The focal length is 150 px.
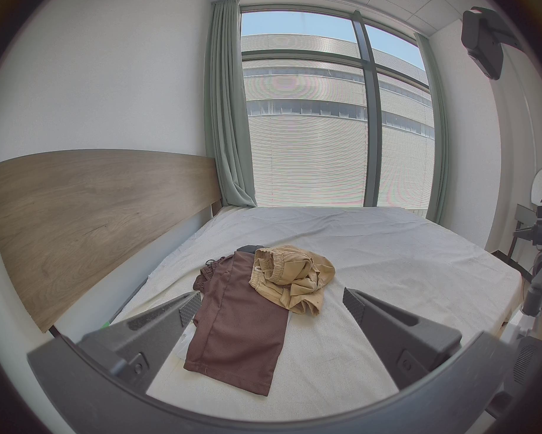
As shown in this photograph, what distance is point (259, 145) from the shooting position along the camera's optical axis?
137.5 centimetres

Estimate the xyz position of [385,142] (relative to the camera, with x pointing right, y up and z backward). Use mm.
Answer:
(1227, 794, -1292)

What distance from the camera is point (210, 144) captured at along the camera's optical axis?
1.247 meters

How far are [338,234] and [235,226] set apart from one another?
63.3cm

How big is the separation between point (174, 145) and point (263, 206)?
38.68 inches

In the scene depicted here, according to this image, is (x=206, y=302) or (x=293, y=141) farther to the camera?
(x=293, y=141)

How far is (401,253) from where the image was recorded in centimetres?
59.3

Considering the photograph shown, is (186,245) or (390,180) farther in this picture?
(390,180)

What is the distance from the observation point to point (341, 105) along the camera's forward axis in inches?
50.43

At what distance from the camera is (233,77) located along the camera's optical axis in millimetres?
1038

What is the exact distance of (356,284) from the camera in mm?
460

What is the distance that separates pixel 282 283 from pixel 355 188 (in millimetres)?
1526

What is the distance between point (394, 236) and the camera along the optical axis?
76.4 cm

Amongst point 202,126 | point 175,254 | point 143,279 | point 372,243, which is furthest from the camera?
point 202,126

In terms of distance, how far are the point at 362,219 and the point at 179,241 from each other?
50.67 inches

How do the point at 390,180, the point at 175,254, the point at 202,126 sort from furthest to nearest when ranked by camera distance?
1. the point at 390,180
2. the point at 202,126
3. the point at 175,254

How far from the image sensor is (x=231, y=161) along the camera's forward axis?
126.9 centimetres

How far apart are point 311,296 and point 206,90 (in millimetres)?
1724

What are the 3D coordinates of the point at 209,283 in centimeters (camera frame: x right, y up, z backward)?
(-18.4, -19.8, -41.2)

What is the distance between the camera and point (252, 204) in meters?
1.414

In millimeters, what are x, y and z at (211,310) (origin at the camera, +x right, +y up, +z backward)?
(-144, -228, -322)

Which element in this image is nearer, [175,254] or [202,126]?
[175,254]

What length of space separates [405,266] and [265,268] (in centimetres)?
59.1
